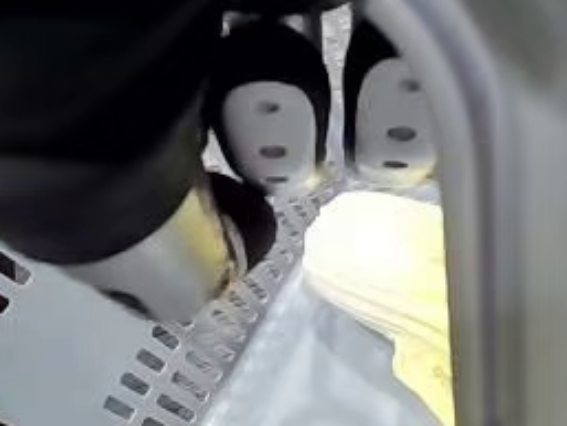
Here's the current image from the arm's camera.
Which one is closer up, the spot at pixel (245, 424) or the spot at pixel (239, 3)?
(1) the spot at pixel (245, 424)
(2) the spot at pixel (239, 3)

2

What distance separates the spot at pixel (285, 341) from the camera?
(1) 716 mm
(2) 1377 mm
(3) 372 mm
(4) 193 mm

3

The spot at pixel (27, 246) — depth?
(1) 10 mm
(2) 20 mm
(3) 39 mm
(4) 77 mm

4

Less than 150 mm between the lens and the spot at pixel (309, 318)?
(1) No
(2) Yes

1

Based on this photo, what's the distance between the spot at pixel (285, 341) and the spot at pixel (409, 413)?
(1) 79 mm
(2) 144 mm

1

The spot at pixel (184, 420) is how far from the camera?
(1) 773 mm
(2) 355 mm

2

